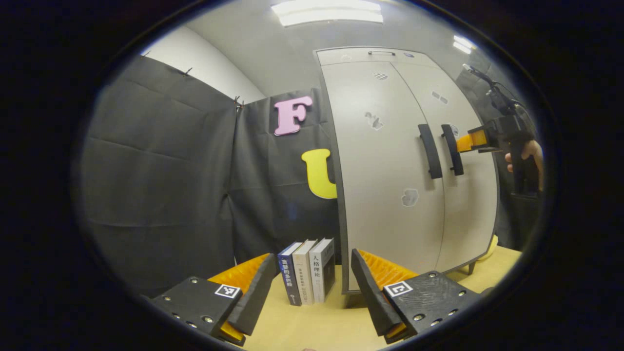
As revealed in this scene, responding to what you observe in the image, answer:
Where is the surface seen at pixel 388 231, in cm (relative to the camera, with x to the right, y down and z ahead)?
(19.0, 14.6, 32.3)

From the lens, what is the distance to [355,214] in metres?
0.352

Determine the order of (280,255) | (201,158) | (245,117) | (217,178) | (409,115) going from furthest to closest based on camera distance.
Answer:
(245,117) > (217,178) > (201,158) > (280,255) > (409,115)

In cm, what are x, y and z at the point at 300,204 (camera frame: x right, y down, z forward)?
(-5.6, 17.2, 88.4)

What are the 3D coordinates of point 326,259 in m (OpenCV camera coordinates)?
(0.054, 0.312, 0.459)

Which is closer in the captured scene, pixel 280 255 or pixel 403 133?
pixel 403 133

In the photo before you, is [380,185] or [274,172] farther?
[274,172]

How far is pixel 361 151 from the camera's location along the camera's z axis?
363 mm

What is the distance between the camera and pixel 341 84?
39.9 cm

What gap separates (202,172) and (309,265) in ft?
2.636

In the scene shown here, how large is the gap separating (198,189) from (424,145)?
3.323 ft

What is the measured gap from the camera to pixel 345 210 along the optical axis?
1.182 feet

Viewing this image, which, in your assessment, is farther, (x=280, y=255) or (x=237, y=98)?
(x=237, y=98)

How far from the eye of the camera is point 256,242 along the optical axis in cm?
91.3

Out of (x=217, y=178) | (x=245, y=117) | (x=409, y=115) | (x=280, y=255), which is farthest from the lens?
(x=245, y=117)

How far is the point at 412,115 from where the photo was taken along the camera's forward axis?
0.329 metres

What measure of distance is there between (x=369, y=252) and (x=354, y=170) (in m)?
0.238

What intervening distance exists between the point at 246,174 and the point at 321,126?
1.930 ft

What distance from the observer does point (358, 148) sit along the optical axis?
0.366m

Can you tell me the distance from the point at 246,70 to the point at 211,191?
2132mm

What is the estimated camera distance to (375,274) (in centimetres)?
8.9

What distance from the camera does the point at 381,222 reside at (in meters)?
0.331

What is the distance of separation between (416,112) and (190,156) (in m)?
1.055
